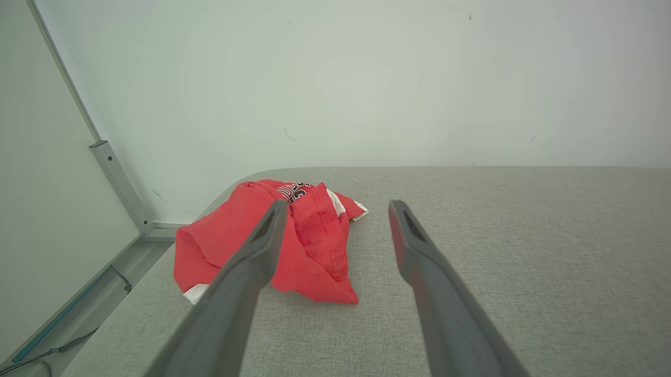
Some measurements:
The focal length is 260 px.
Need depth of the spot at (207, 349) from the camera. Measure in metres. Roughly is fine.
roughly 0.05 metres
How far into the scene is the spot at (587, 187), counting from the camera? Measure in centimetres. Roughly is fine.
roughly 34 centimetres
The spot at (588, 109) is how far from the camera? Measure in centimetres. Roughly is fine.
roughly 50 centimetres
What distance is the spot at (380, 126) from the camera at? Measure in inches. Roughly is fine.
roughly 23 inches
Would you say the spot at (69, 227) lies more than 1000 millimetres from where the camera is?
no
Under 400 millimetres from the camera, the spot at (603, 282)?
yes
